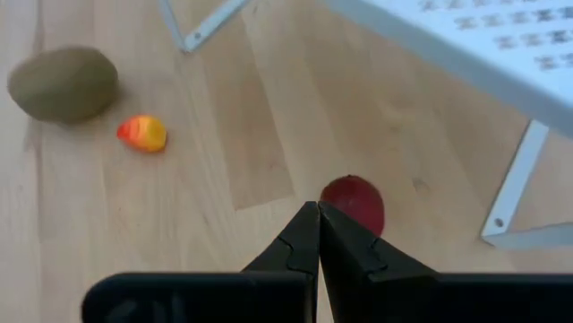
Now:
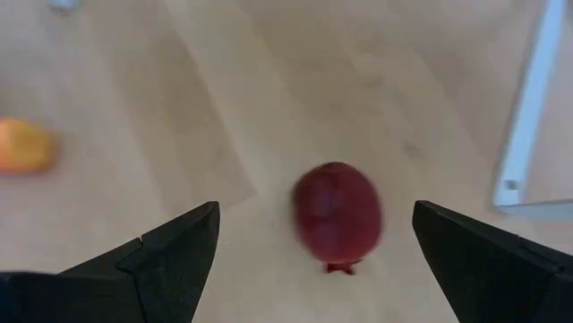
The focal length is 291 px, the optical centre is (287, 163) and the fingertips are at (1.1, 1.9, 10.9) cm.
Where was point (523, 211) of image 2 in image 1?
[503, 242]
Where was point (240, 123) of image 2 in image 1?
[292, 140]
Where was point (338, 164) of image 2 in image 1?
[358, 177]
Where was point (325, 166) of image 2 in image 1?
[348, 176]
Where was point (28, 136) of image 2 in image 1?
[158, 130]
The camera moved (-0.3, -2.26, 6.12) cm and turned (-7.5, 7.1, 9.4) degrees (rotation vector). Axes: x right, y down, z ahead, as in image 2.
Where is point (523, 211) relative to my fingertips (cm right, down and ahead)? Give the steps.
In image 1: (503, 242)
Lens distortion: small
Corrected for the turn = (503, 242) rotated by (7.5, -7.1, -9.4) degrees = (454, 168)
Shift in x = 454 − 523 = -69 px
Pixels from centre = 454 − 287 = 167 px
Depth = (focal length × move right − pixels from centre × move ahead) ÷ shift = (291 × (-0.3) − 167 × 6.12) ÷ (-69) = (-87.3 − 1022.04) ÷ (-69) = -1109.34 ÷ (-69) = 16.1 cm
Right of the camera = (x − centre x) × depth ÷ focal length = (523 − 287) × 16.1 ÷ 291 = 13.1 cm
Down from the camera = (y − centre y) × depth ÷ focal length = (211 − 163) × 16.1 ÷ 291 = 2.7 cm
Offset = (right, down, depth) − fingertips = (13.1, 2.7, 16.1) − (1.1, 1.9, 10.9) = (12.0, 0.8, 5.2) cm
Would the fingertips close on that exact spot? no
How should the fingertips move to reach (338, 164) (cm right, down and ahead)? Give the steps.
In image 1: (358, 177)
Lens distortion: small
Corrected for the turn = (358, 177) rotated by (7.5, -7.1, -9.4) degrees = (319, 130)
Shift in y = 130 − 164 = -34 px
Pixels from centre = 130 − 163 = -33 px
Depth = (focal length × move down − pixels from centre × move ahead) ÷ shift = (291 × (-2.26) − (-33) × 6.12) ÷ (-34) = (-657.66 − (-201.96)) ÷ (-34) = -455.7 ÷ (-34) = 13.4 cm
Right of the camera = (x − centre x) × depth ÷ focal length = (338 − 287) × 13.4 ÷ 291 = 2.3 cm
Down from the camera = (y − centre y) × depth ÷ focal length = (164 − 163) × 13.4 ÷ 291 = 0.0 cm
Offset = (right, down, depth) − fingertips = (2.3, 0.0, 13.4) − (1.1, 1.9, 10.9) = (1.2, -1.9, 2.5) cm
Would the fingertips close on that exact spot? no
